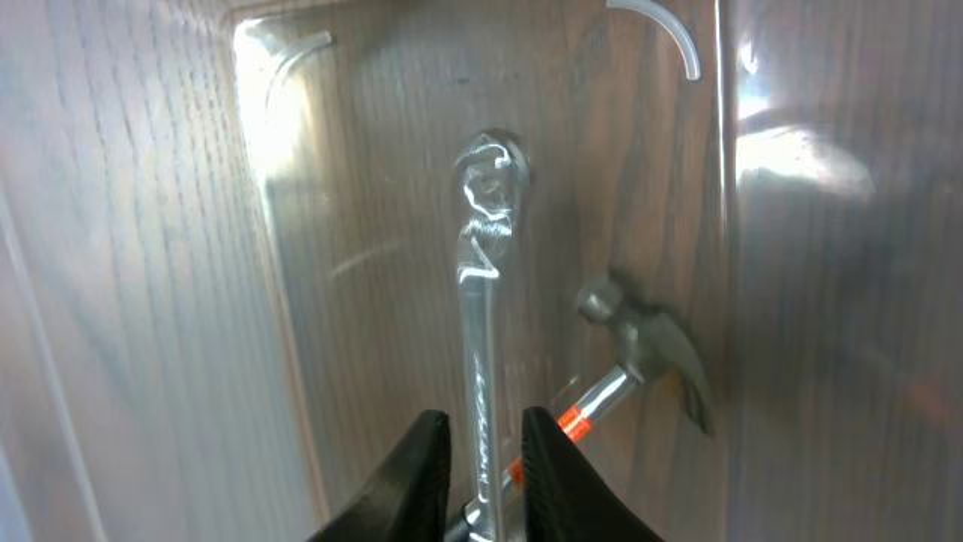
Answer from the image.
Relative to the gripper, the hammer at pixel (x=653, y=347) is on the right.
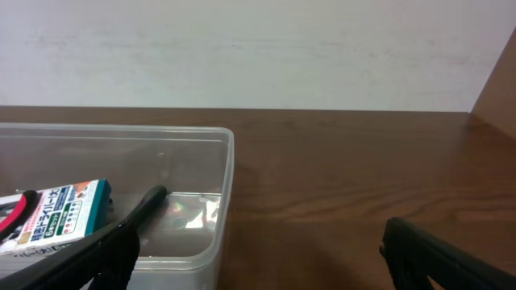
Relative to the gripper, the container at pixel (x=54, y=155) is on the left.
